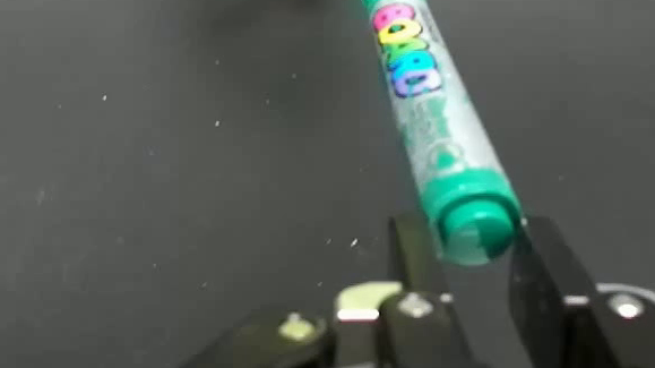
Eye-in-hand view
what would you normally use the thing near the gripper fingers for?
It's normally used for writing or drawing on a board.
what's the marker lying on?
a dark grey surface
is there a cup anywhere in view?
no, no cup in view
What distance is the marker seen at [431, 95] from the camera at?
19.6 cm.
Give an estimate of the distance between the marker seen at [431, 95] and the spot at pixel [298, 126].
23.3 cm.
